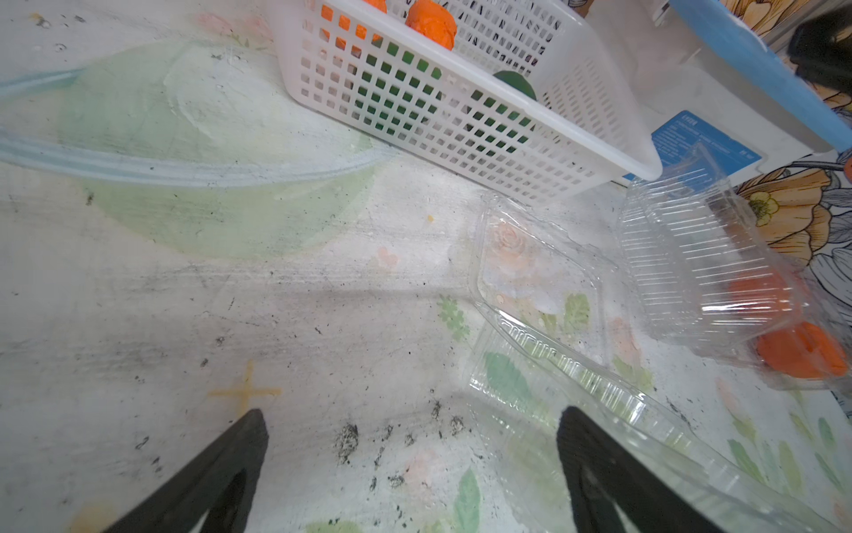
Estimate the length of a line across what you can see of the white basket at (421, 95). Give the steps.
Actual size ~ 31.6 cm
Opposite edges: (299, 102), (635, 102)
Size in the image = 635 - 299 = 336 px
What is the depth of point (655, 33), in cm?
31.5
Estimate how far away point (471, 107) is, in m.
0.217
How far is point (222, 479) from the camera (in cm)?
7.5
